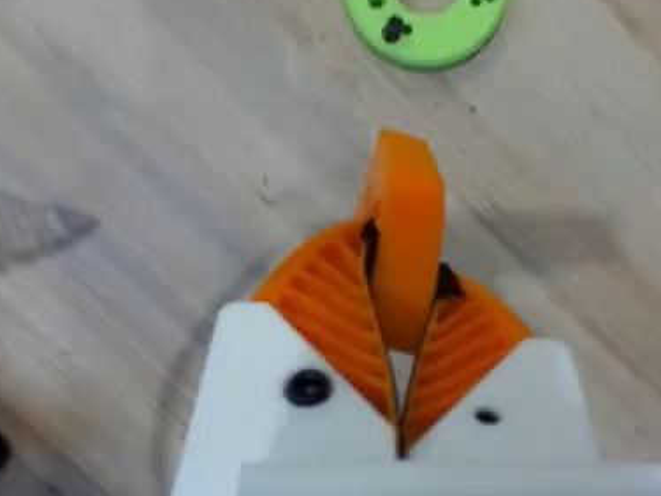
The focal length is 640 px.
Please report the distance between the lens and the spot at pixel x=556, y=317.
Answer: The camera is 14.2 inches from the spot at pixel x=556, y=317.
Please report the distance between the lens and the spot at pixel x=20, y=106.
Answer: The camera is 14.2 inches from the spot at pixel x=20, y=106.
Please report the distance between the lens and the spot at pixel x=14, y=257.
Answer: The camera is 14.6 inches from the spot at pixel x=14, y=257.
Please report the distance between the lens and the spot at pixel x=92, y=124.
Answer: The camera is 14.2 inches from the spot at pixel x=92, y=124.
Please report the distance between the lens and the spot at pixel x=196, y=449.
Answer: The camera is 5.1 inches from the spot at pixel x=196, y=449.
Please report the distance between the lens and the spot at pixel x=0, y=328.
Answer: The camera is 14.7 inches from the spot at pixel x=0, y=328.
